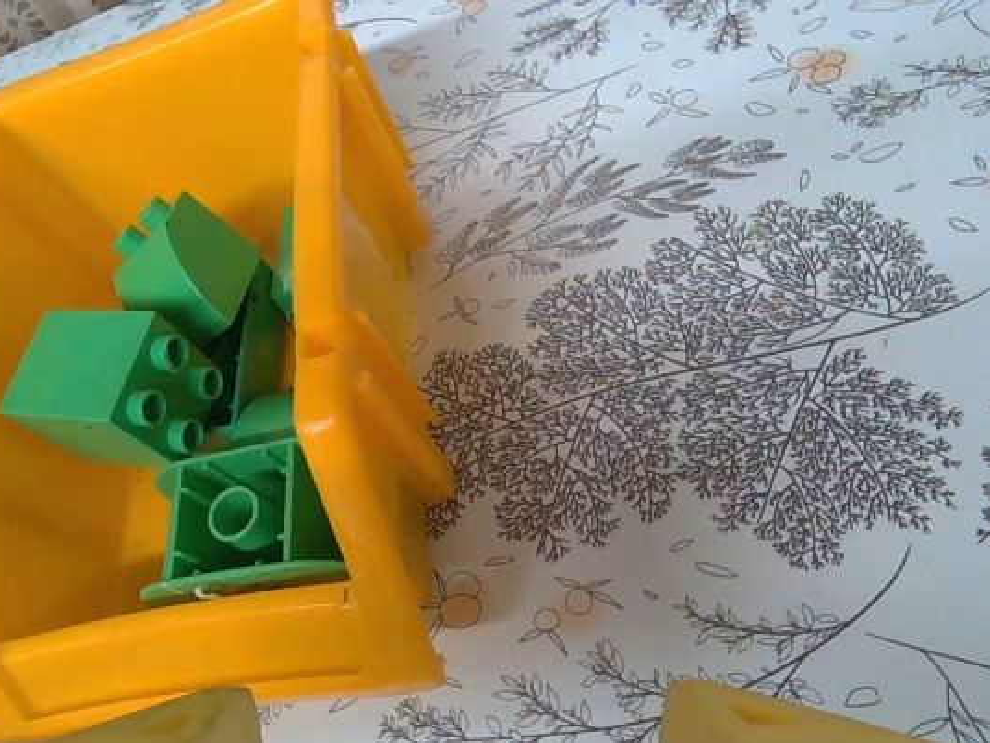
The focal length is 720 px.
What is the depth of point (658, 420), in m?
0.191
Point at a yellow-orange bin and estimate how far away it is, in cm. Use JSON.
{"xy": [10, 549], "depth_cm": 18.4}
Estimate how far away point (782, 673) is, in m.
0.158
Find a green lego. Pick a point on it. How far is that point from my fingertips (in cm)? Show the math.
Where the fingertips would meet: pixel (461, 717), depth ~ 9.3 cm
Green lego: pixel (108, 383), depth ~ 17.6 cm
Forward = object depth - fingertip depth = 17.6 - 9.3 = 8.3 cm
Right of the fingertips ~ -8.6 cm
Down from the fingertips ~ -5.0 cm
Distance = sqrt(forward**2 + right**2 + down**2) = sqrt(8.3**2 + (-8.6)**2 + (-5.0)**2) = 13.0 cm
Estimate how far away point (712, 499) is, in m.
0.178
